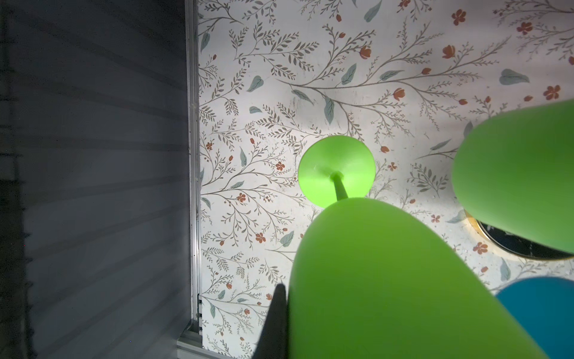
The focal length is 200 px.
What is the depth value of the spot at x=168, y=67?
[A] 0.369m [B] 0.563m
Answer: [A] 0.369m
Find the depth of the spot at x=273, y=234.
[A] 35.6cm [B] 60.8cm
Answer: [A] 35.6cm
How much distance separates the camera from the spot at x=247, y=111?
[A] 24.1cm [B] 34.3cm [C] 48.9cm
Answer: [B] 34.3cm
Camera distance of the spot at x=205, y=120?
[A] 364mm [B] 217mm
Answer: [A] 364mm
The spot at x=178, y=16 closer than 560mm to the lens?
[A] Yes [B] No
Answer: [A] Yes
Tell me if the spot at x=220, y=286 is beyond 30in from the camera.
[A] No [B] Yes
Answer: [A] No
